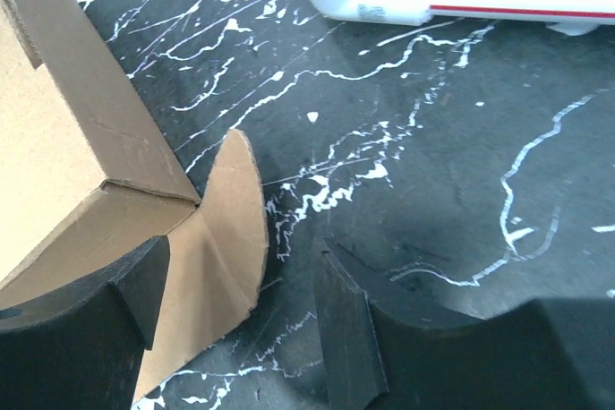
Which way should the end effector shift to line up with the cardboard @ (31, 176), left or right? Confirmed: left.
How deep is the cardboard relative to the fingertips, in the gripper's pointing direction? Roughly 0.6 inches.
